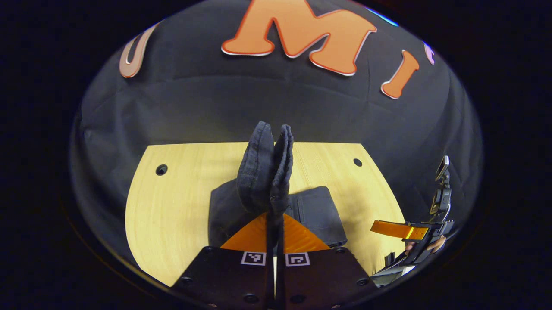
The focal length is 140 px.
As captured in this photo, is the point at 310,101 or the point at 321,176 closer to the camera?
the point at 310,101

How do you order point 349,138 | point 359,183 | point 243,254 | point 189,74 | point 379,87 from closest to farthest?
1. point 243,254
2. point 189,74
3. point 379,87
4. point 359,183
5. point 349,138

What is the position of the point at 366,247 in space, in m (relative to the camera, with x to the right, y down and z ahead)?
(0.316, 0.356, 0.302)

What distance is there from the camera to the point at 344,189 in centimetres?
47.2

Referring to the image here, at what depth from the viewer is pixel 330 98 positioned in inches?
15.59

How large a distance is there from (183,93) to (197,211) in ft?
1.33

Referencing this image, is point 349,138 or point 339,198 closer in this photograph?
point 339,198

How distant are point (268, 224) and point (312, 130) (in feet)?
1.61

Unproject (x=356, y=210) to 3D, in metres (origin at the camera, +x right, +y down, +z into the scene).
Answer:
(0.293, 0.216, 0.408)

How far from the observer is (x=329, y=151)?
0.60 meters

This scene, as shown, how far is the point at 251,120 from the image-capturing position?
456mm

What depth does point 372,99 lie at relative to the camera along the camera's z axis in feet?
1.20

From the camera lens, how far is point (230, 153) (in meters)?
0.52

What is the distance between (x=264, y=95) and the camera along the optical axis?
0.38 metres

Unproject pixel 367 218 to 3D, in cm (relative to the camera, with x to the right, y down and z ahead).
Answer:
(33.8, 25.7, 38.6)

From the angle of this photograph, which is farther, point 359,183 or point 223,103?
point 359,183

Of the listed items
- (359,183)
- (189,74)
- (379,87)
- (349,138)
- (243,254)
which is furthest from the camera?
(349,138)

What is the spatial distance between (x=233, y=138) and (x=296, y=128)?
0.26 metres

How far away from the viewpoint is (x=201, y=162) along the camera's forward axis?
0.46 metres

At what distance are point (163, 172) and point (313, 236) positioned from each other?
0.54 m

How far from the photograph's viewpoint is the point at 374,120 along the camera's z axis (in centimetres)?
46.8

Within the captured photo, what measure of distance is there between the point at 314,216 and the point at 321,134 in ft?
1.25

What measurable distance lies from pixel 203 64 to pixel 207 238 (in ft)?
1.75
